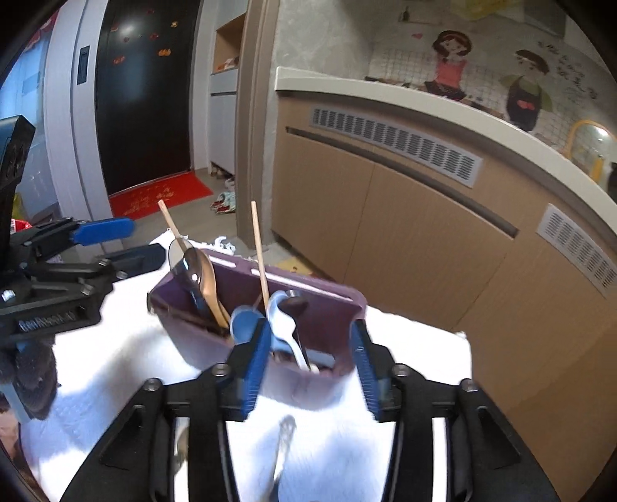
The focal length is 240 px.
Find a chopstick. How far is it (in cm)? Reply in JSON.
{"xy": [253, 204], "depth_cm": 21.8}
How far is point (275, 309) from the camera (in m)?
0.21
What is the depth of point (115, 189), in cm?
159.5
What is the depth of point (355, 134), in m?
0.64
